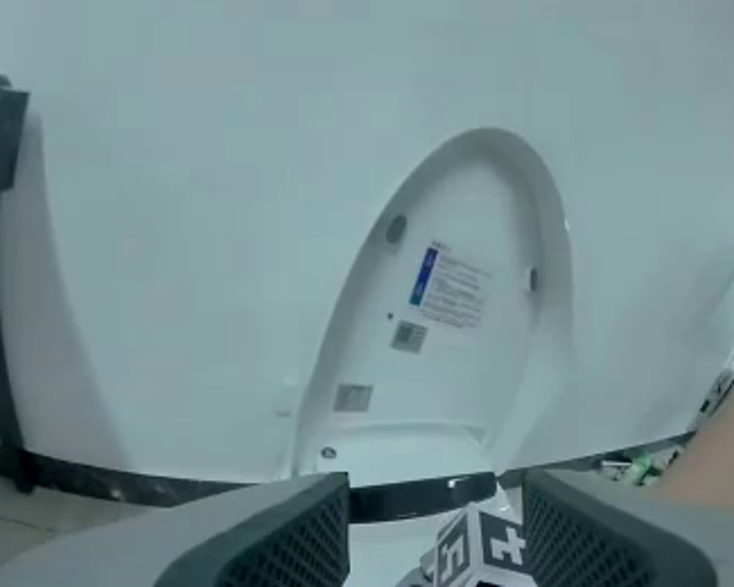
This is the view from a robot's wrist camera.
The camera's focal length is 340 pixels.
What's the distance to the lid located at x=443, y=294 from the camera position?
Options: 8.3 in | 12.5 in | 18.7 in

18.7 in

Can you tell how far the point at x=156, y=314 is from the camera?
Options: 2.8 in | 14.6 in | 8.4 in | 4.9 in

14.6 in

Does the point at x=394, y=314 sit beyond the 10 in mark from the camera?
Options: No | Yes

Yes

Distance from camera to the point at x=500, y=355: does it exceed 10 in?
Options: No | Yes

Yes

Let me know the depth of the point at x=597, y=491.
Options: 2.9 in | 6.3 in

2.9 in

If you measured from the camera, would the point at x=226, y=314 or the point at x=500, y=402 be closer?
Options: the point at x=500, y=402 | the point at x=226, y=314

the point at x=226, y=314

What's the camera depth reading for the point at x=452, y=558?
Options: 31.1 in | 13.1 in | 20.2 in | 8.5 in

8.5 in

